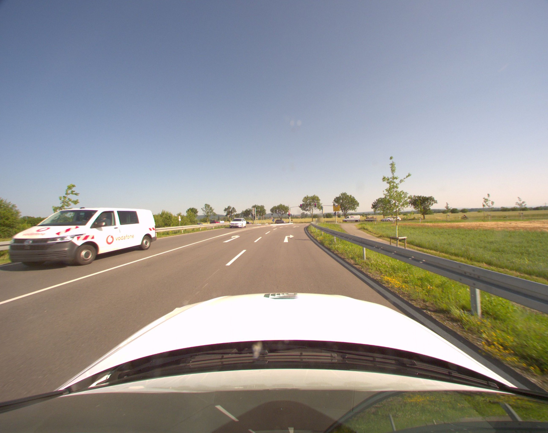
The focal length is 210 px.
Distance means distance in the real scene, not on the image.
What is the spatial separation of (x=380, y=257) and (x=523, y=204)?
7066cm

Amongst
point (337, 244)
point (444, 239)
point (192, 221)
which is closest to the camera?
point (337, 244)

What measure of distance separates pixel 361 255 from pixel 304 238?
669 centimetres

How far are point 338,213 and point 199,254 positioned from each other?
57.0 metres

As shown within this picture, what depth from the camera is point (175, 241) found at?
44.2ft

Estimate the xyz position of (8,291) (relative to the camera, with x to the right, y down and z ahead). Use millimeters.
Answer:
(-5767, 1616, 4392)

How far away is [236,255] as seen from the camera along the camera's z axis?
8017 millimetres

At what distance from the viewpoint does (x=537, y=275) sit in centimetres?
1095

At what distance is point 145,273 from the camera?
5672mm

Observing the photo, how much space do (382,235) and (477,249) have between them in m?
13.2

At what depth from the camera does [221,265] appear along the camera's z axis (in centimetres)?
642

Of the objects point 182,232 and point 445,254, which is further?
point 182,232

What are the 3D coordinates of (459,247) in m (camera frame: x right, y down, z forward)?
(15.29, 2.67, 17.28)

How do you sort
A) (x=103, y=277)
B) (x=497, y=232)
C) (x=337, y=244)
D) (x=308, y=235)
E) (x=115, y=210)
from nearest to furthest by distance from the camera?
(x=103, y=277)
(x=115, y=210)
(x=337, y=244)
(x=308, y=235)
(x=497, y=232)

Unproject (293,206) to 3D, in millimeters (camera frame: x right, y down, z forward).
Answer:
(5295, -2706, 66880)

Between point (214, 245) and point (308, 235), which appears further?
point (308, 235)

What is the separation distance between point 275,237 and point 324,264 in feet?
28.8

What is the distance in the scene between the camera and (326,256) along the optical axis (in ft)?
24.8

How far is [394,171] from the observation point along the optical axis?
1134 centimetres

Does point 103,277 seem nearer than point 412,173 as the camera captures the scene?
Yes

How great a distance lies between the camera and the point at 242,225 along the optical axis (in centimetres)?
3036

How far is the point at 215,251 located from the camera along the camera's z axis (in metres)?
9.22

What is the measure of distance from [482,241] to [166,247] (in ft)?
88.6
